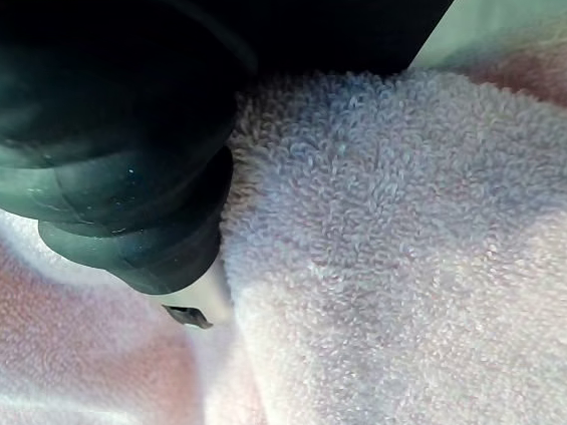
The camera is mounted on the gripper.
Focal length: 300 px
Operator: depth of point x=160, y=282
Answer in a sentence.
Robot: The distance between the camera and point x=160, y=282 comes out to 0.067 meters.
Operator: Checking: how far is point x=475, y=376 from my camera right now? Tell me briefly.
Robot: The depth at point x=475, y=376 is 0.085 meters.
Operator: From this vantage point, how far off is point x=375, y=334? Tell me briefly.
Robot: The range from the camera to point x=375, y=334 is 0.082 meters.
Operator: For this image, determine the depth of point x=169, y=273. Tell me briefly.
Robot: The z-distance from the camera to point x=169, y=273 is 0.065 meters.
Operator: How far away does point x=66, y=248 sit from the point where this was shot? Answer in a sentence.
Robot: From where the picture was taken, point x=66, y=248 is about 0.060 meters away.
Operator: Checking: how far is point x=439, y=358 from my camera right now? Tell me briefly.
Robot: By my estimate, point x=439, y=358 is 0.085 meters from the camera.
Operator: If I'm looking through this camera, how far away is point x=378, y=392? Tell me briefly.
Robot: Point x=378, y=392 sits 0.084 meters from the camera.
